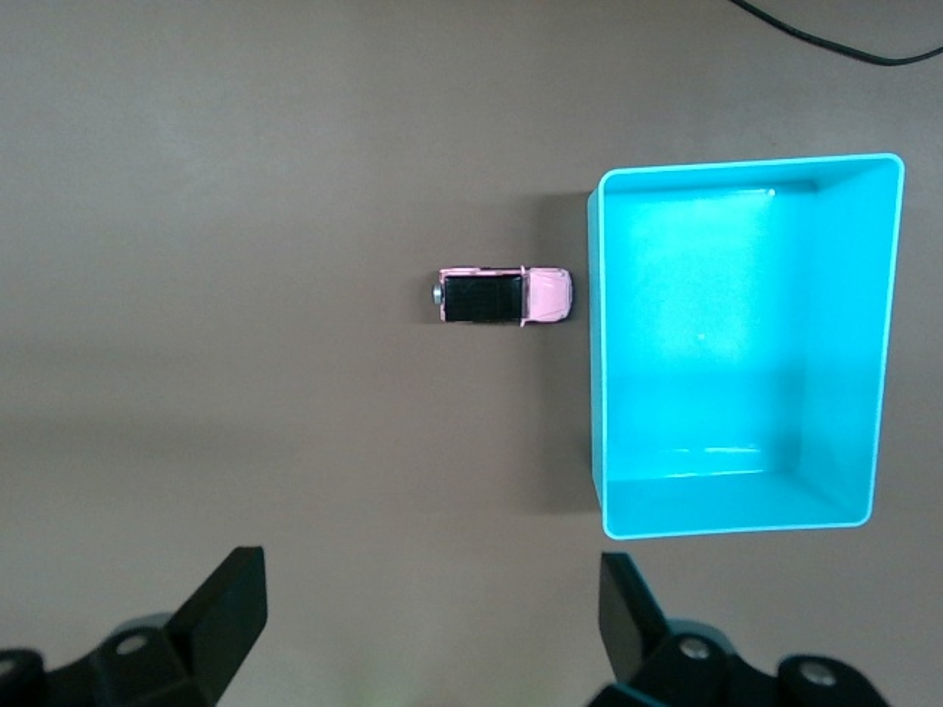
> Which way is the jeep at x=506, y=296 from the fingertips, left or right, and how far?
Roughly 4.3 centimetres right.
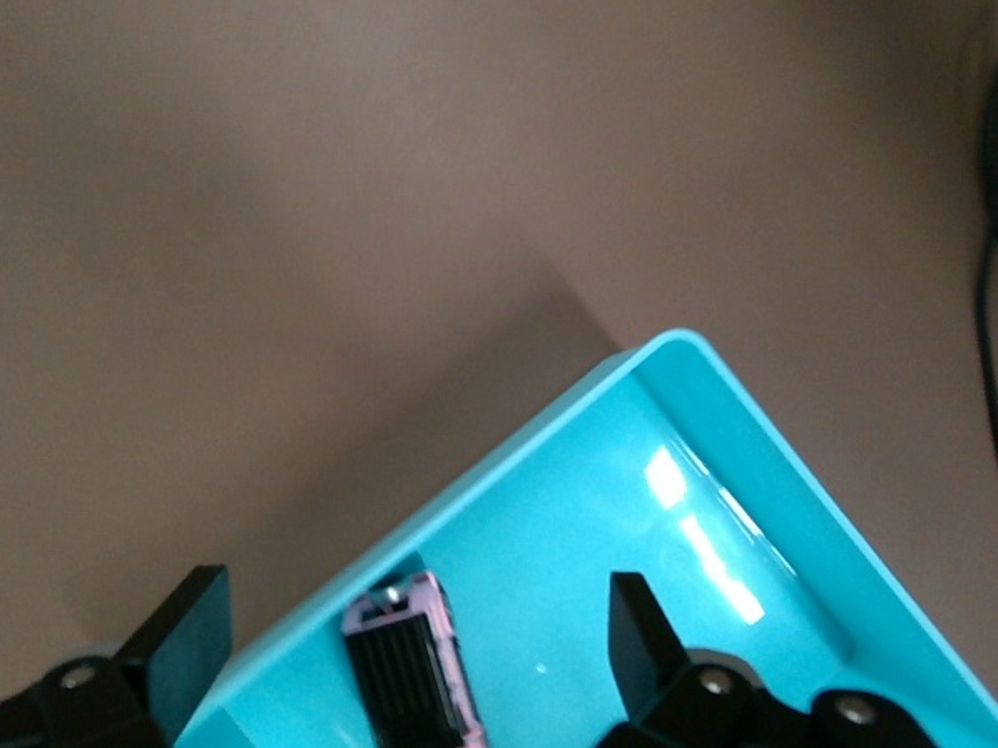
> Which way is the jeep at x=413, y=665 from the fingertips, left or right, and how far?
Roughly 1.4 centimetres left.
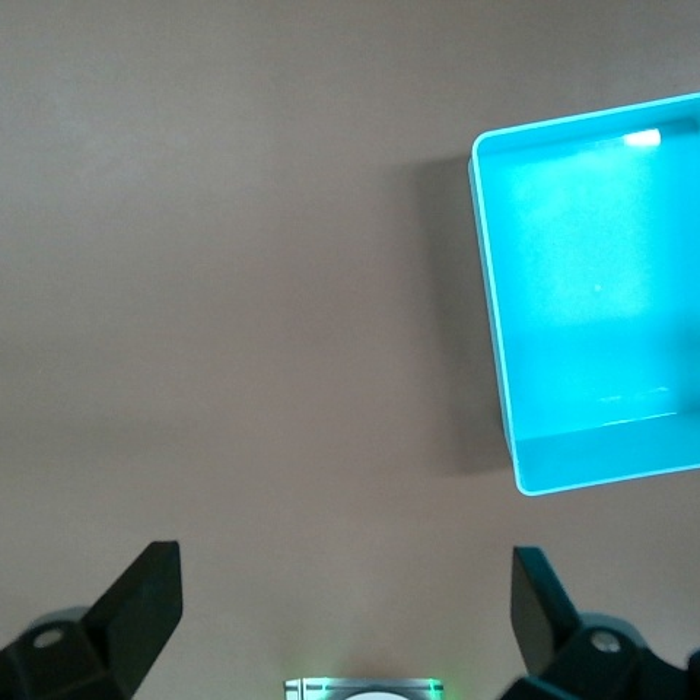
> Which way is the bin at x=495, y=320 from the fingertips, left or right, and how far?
Roughly 11.4 centimetres right.
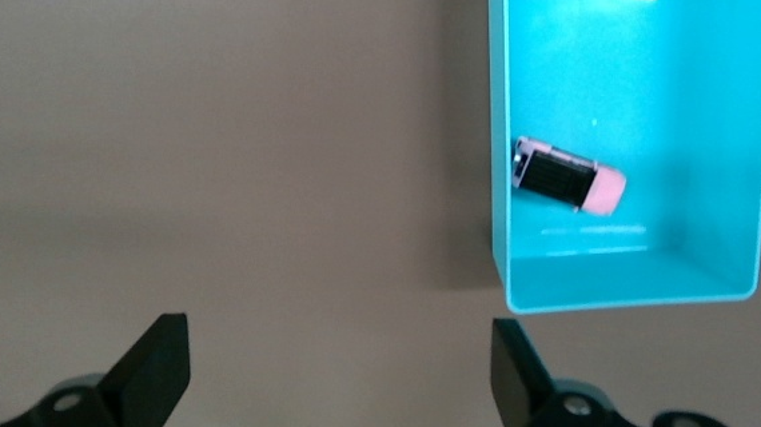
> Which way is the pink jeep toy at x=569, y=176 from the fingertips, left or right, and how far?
Roughly 20.5 centimetres right.
